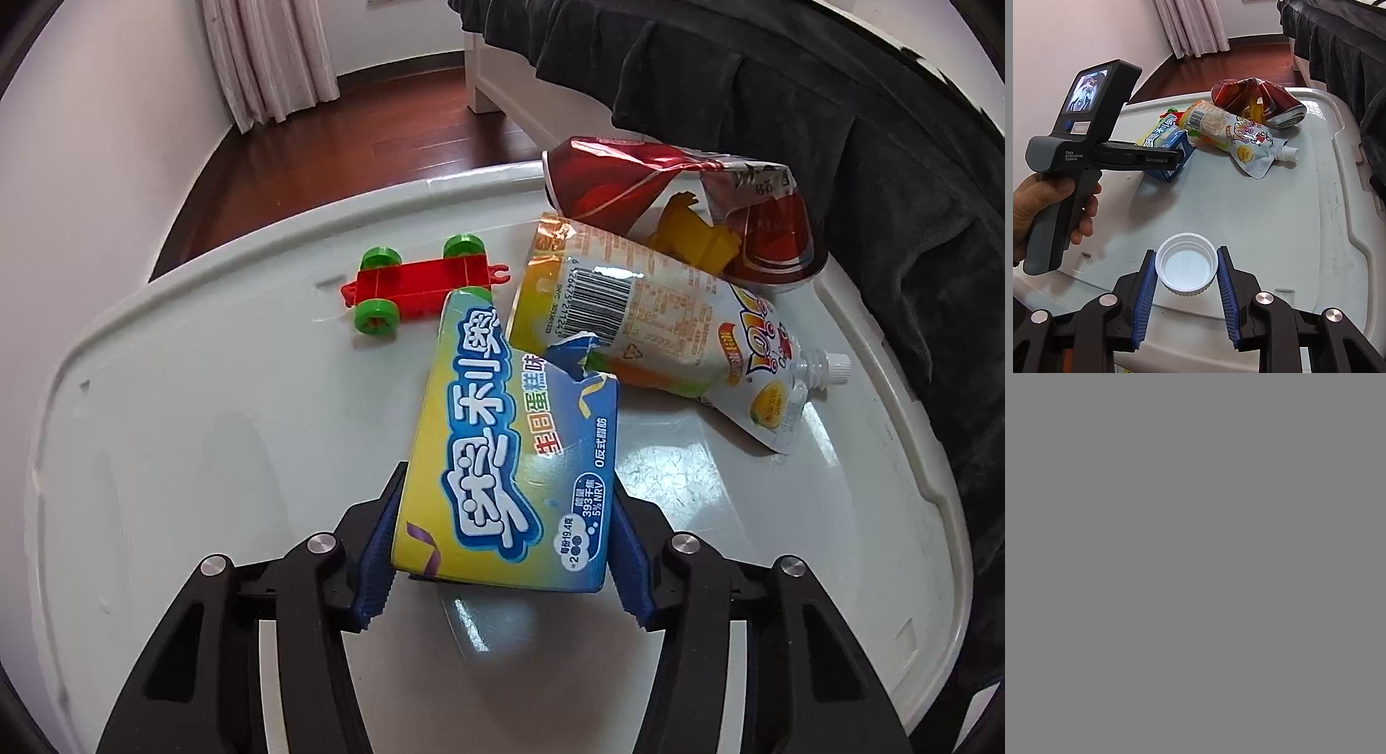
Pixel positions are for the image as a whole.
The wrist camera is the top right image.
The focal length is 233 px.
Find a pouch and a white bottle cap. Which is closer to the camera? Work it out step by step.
Pouch: pixel (1239, 134), depth ≈ 26.4 cm
White bottle cap: pixel (1187, 268), depth ≈ 11.5 cm
Comparison: 11.5 < 26.4
Answer: white bottle cap
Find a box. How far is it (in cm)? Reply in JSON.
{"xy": [1164, 139], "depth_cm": 28.6}
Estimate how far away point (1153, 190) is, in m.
0.297
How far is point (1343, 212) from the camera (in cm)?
19.5
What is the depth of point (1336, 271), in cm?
16.4
